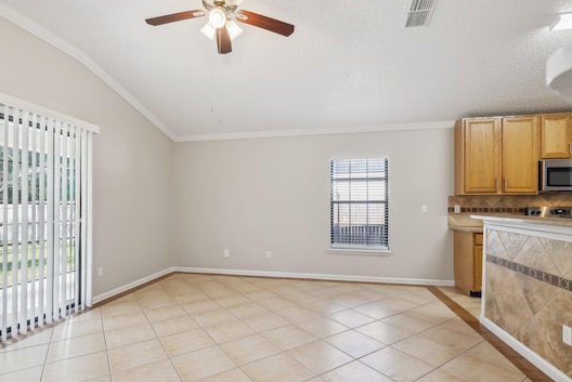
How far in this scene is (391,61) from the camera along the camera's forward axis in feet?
10.8

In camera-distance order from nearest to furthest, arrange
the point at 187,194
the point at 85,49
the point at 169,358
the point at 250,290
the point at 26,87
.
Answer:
the point at 169,358, the point at 26,87, the point at 85,49, the point at 250,290, the point at 187,194

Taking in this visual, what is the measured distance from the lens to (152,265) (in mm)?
4525

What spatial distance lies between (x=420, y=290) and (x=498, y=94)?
275 cm

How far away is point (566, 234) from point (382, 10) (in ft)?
7.39

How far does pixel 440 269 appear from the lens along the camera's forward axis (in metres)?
4.43

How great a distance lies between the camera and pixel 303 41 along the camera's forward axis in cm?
304

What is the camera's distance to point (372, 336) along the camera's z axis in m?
2.74

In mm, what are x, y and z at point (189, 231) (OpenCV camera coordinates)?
(-1766, 732, 5166)

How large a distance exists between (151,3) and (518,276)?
4.00 m

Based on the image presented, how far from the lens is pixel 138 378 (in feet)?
6.60

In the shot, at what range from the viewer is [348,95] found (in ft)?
12.8

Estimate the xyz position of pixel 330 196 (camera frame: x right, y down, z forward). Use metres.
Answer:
(0.72, 0.10, 4.76)

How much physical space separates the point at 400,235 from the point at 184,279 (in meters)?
3.49

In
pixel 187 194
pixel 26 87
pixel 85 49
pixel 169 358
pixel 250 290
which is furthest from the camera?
pixel 187 194

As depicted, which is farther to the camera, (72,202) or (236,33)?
(72,202)

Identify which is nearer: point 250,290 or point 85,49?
point 85,49

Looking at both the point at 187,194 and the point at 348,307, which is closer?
the point at 348,307

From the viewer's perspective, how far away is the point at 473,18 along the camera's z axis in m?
2.69

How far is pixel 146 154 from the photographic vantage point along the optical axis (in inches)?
176

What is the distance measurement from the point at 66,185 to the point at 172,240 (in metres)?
2.31

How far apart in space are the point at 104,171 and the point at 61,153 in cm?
64

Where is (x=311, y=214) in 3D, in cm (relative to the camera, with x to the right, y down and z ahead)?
(41, 40, 478)
